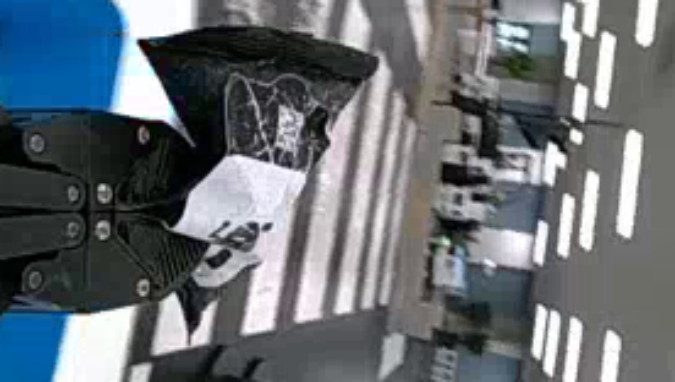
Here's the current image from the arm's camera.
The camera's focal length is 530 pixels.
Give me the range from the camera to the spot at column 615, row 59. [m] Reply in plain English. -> About 7.73 metres.
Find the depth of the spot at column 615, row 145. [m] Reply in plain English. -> Its depth is about 7.05 metres.
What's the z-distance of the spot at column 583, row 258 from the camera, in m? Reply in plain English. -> 7.70 metres from the camera.
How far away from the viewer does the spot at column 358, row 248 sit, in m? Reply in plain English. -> It's 4.66 metres away.
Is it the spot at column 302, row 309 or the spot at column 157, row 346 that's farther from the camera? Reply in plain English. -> The more distant is the spot at column 302, row 309.
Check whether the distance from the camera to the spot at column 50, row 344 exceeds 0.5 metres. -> No
